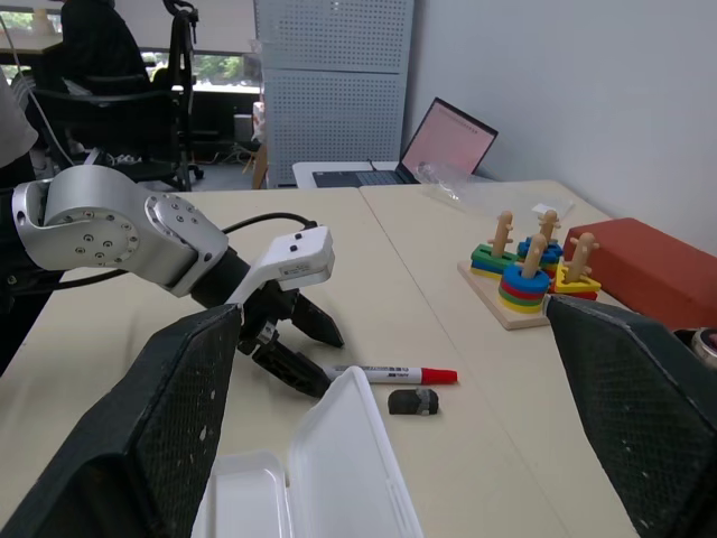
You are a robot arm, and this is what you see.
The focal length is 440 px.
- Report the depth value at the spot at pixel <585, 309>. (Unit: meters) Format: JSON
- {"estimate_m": 0.088}
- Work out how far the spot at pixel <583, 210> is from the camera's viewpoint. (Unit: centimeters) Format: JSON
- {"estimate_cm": 75.7}
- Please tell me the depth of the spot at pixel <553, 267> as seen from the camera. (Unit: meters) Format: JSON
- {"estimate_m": 0.522}
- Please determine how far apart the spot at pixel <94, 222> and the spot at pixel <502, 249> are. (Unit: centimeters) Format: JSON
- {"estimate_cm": 41.9}
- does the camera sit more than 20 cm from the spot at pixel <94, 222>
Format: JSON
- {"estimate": true}
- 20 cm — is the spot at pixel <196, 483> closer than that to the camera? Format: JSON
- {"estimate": true}
